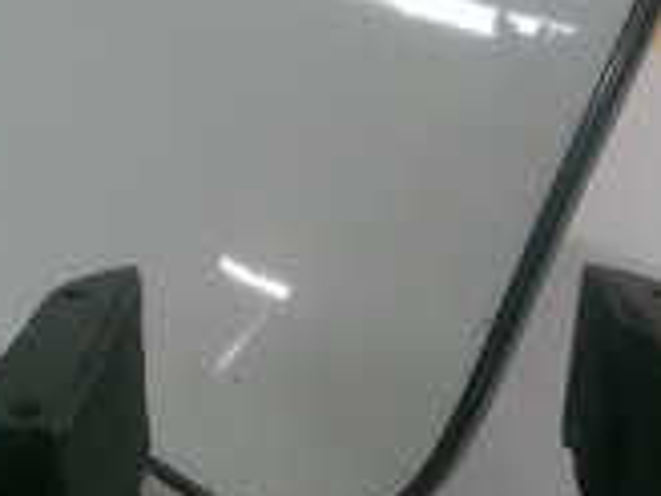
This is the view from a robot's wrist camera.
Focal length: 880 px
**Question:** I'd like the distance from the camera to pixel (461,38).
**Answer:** 0.151m

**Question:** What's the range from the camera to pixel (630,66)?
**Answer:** 0.143m

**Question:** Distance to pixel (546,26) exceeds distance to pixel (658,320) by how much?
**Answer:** 0.057m

